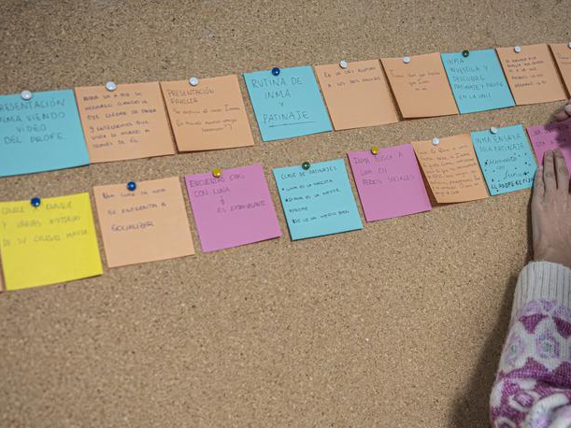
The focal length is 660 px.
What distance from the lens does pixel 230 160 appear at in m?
0.82

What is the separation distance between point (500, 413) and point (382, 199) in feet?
1.03

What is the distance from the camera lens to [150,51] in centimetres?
83

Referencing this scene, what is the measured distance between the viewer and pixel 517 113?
37.4 inches

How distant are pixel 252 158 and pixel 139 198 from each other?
0.14m

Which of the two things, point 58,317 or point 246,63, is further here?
point 246,63

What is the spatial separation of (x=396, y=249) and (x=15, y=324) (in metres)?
0.44

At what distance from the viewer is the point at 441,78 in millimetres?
929

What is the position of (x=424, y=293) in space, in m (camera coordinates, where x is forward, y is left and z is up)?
(0.83, -0.18, -0.10)

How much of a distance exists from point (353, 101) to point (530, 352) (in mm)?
399

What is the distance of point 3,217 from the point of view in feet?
2.43

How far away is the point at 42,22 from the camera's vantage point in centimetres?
81

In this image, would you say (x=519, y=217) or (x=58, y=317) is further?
(x=519, y=217)

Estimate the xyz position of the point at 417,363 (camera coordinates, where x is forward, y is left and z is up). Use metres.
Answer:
(0.80, -0.16, -0.19)

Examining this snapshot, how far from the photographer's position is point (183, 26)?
0.85 metres

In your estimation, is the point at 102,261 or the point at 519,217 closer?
the point at 102,261

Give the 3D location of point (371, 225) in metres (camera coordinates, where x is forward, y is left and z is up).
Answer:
(0.84, -0.11, -0.01)

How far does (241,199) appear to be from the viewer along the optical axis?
807mm

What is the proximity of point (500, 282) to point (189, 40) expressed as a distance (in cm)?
51

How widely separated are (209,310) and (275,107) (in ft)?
0.88

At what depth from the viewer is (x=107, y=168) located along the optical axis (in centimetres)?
78
